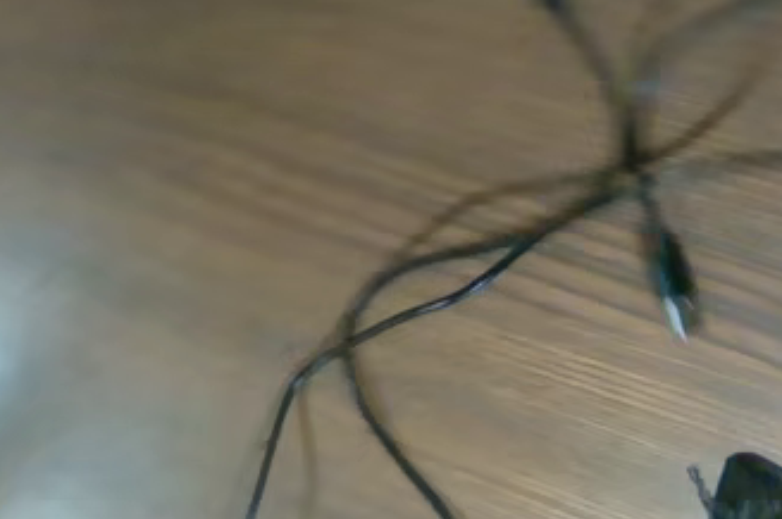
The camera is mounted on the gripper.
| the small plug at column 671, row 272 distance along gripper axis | 16.5 cm |
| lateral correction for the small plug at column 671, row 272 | right |
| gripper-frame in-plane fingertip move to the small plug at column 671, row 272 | 11.2 cm to the right, 6.3 cm down |
